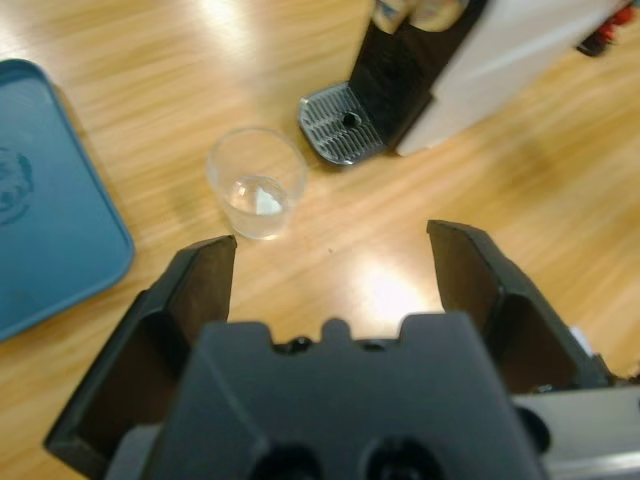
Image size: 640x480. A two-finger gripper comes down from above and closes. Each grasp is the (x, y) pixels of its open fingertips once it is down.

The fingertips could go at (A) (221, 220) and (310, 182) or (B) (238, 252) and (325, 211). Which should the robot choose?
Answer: A

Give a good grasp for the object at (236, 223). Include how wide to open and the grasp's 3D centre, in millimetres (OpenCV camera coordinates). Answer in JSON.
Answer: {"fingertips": [[201, 179], [312, 187]], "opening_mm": 90, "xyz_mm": [-57, -64, 248]}

